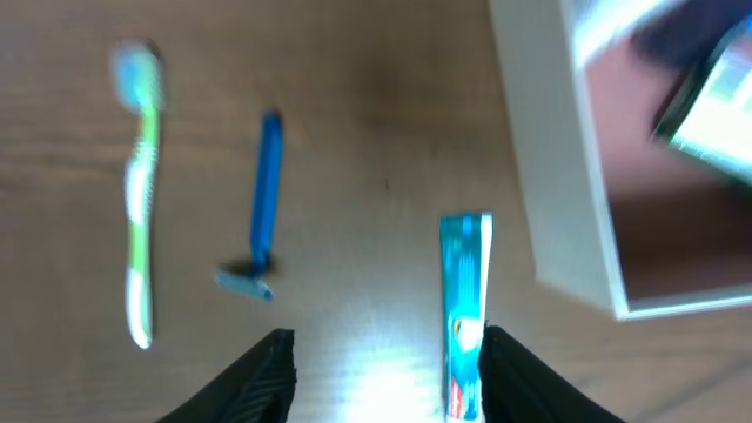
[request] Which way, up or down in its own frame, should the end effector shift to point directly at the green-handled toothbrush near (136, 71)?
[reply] up
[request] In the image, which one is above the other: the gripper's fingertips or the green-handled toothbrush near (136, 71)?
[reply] the green-handled toothbrush near (136, 71)
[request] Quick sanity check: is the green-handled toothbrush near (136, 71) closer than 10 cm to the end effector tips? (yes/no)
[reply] no
